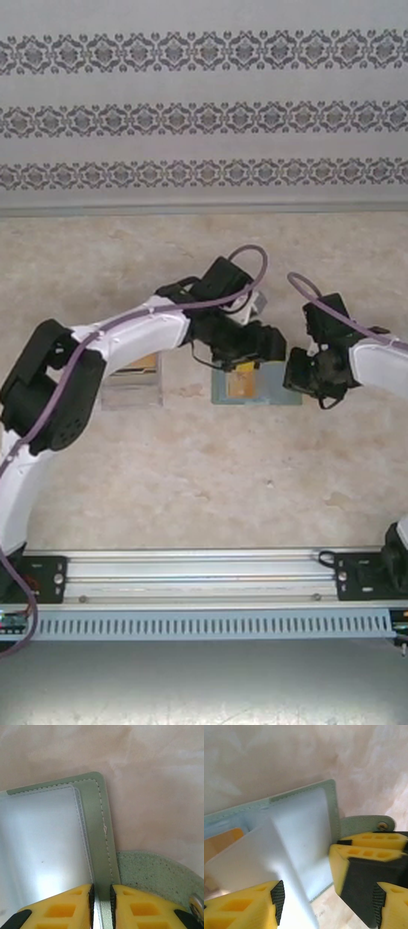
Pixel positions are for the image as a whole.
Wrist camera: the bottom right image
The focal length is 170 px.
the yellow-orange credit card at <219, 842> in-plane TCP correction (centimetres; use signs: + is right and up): [-6.3, 2.3]
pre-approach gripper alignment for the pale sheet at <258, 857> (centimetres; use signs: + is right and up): [-4.7, 0.6]
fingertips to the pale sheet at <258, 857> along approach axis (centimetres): 2.2
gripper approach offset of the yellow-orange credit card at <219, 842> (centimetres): 1.3
